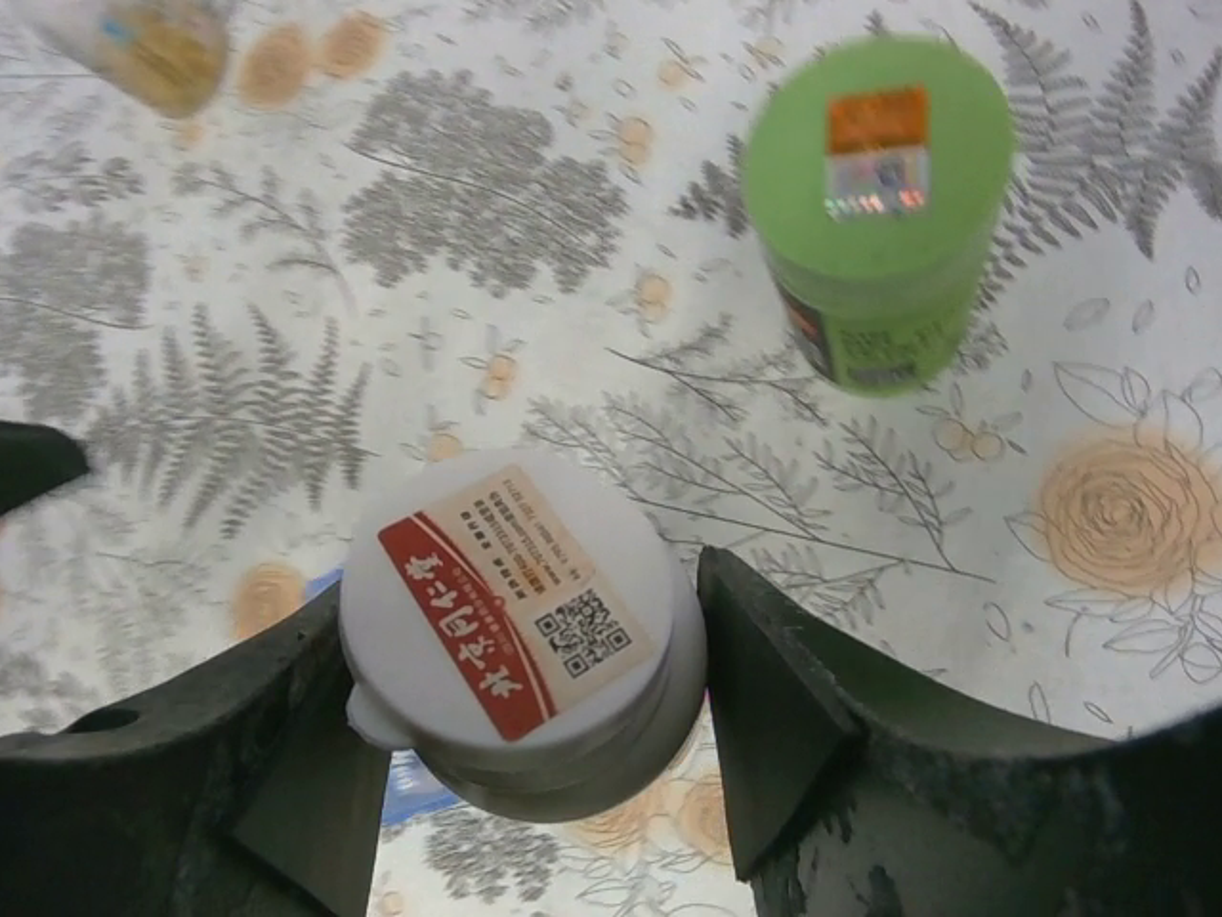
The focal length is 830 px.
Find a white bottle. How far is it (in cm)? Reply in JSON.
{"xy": [524, 639], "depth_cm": 9.3}
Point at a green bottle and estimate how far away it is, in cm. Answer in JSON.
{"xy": [884, 134], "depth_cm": 15.5}
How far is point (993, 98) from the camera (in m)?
0.149
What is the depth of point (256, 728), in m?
0.076
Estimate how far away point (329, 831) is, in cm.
9.7
